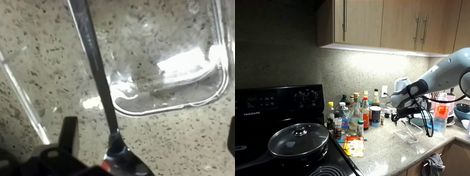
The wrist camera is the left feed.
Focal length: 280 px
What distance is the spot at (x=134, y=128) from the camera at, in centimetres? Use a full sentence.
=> From the viewpoint of this photo, the spot at (x=134, y=128) is 24.6 cm away.
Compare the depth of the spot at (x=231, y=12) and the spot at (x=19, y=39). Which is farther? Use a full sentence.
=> Depth comparison of the spot at (x=231, y=12) and the spot at (x=19, y=39): the farther is the spot at (x=19, y=39).
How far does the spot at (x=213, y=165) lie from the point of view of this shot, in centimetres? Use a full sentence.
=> From the viewpoint of this photo, the spot at (x=213, y=165) is 25.4 cm away.
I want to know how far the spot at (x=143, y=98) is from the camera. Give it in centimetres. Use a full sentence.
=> The spot at (x=143, y=98) is at a depth of 23.1 cm.
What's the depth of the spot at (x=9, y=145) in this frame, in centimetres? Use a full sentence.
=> Measured from the camera, the spot at (x=9, y=145) is 28.0 cm away.
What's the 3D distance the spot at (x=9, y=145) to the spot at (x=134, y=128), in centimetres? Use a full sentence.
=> The distance of the spot at (x=9, y=145) from the spot at (x=134, y=128) is about 13.2 cm.
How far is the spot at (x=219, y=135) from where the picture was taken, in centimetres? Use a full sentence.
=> The camera's distance to the spot at (x=219, y=135) comes out to 23.8 cm.
